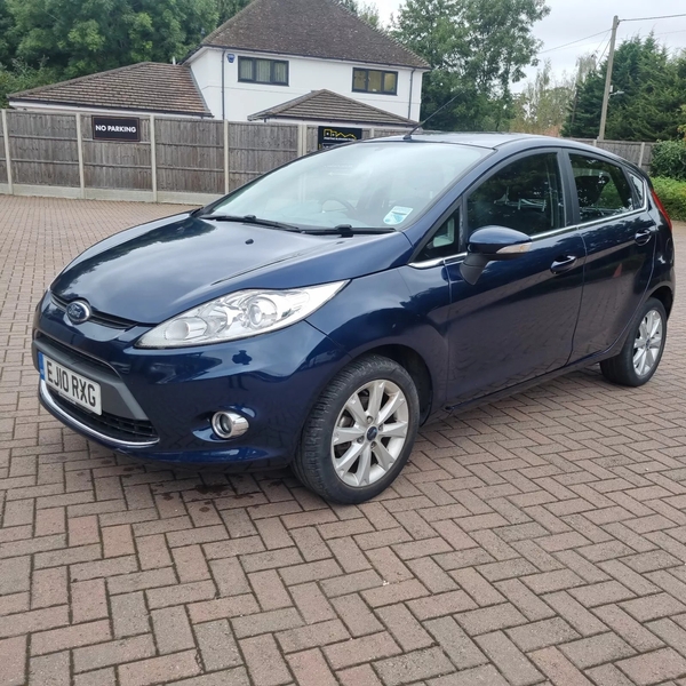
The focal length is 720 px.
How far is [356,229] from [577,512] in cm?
168

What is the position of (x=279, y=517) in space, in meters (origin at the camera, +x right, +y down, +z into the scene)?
(-0.27, 0.75, 3.10)

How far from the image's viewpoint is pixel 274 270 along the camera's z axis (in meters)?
2.98

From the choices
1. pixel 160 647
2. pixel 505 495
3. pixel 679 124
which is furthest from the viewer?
pixel 679 124

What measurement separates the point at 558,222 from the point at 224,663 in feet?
9.91

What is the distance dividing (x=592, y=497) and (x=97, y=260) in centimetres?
265

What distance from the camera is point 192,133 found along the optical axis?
19.0m

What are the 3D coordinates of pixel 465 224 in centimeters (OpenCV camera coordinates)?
(61, -59, 355)

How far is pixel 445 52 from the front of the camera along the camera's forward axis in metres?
48.5

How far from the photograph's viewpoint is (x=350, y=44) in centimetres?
3341

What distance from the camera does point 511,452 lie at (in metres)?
3.96

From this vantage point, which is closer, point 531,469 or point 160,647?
point 160,647

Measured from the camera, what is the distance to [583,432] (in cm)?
430

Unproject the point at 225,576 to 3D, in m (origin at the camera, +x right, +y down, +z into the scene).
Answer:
(-0.43, 0.87, 2.66)

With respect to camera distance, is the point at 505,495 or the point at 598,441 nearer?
the point at 505,495

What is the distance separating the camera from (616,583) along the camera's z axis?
2.77 m

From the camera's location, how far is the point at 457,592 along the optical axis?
265 cm

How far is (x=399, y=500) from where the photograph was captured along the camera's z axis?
10.9ft

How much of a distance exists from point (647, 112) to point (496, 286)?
3568 cm

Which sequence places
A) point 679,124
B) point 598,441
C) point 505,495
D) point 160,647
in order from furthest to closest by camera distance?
1. point 679,124
2. point 598,441
3. point 505,495
4. point 160,647

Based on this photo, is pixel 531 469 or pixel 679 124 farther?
pixel 679 124

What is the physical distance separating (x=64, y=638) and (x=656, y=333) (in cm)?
443

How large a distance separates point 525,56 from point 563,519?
52952mm
